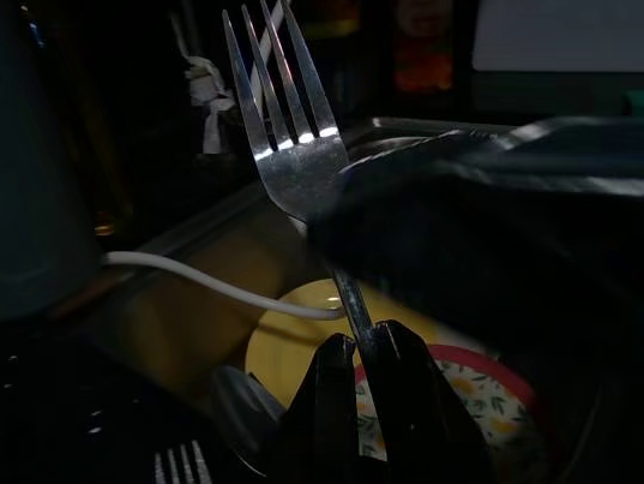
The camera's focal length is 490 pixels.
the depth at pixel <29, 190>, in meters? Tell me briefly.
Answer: The range from the camera to pixel <29, 190> is 0.317 m.
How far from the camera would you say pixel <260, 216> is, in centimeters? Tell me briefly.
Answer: The distance between the lens and pixel <260, 216> is 53.3 cm.
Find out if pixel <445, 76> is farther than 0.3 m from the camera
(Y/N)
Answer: Y
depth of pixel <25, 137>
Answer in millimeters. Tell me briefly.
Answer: Pixel <25, 137> has a depth from the camera of 309 mm.
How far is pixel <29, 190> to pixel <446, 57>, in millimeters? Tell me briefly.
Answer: As the crow flies, pixel <29, 190> to pixel <446, 57> is 567 mm.
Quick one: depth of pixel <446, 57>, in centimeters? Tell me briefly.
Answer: The camera is separated from pixel <446, 57> by 68.4 cm.
